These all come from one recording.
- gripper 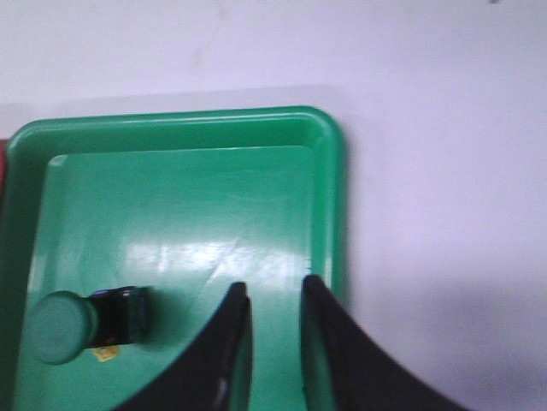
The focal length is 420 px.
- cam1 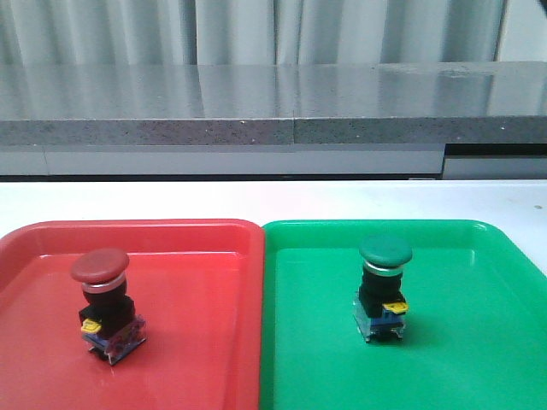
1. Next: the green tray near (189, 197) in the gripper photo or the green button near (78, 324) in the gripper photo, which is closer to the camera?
the green button
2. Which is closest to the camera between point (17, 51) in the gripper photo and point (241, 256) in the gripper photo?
point (241, 256) in the gripper photo
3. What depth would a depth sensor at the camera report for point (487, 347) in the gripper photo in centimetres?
25.9 cm
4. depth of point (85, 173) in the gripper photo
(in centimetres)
33.1 cm
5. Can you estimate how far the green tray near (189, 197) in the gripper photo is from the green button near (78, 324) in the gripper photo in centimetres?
11.9 cm
